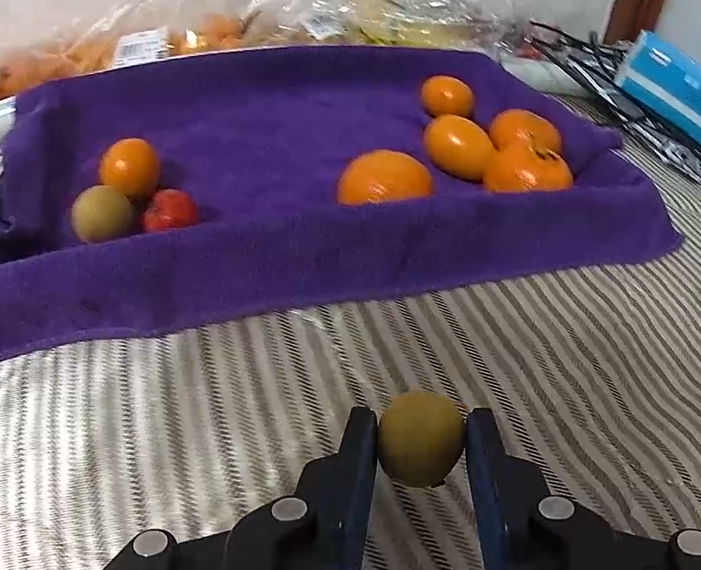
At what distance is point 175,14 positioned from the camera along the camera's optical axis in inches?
13.32

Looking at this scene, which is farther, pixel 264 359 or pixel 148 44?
pixel 148 44

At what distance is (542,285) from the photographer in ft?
0.643

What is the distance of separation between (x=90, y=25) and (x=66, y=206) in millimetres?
242

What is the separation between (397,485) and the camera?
0.129 meters

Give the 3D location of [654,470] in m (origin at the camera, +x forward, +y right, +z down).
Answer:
(0.129, 0.107, 0.067)

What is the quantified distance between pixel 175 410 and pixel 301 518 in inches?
3.39

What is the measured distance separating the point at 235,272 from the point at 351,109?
0.606 ft

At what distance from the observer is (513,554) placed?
63mm

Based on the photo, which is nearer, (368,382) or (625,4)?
(368,382)

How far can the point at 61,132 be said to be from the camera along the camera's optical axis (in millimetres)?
236

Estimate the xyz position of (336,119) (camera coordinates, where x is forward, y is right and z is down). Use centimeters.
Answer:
(28.7, -1.1, -10.7)

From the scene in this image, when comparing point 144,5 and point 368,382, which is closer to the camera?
point 368,382

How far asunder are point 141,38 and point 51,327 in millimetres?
288

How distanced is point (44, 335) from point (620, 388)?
0.228m

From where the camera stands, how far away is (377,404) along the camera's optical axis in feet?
0.491

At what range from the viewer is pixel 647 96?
33.3 cm

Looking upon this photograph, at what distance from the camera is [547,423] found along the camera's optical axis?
0.145 metres

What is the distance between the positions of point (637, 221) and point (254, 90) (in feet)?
0.847

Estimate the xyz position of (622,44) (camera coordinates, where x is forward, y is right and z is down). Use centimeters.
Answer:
(51.7, 37.9, -36.1)

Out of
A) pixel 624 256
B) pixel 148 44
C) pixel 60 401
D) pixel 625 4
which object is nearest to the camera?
pixel 60 401

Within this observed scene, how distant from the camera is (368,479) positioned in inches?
3.61

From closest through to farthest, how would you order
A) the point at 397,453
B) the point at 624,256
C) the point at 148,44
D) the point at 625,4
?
the point at 397,453 < the point at 624,256 < the point at 148,44 < the point at 625,4
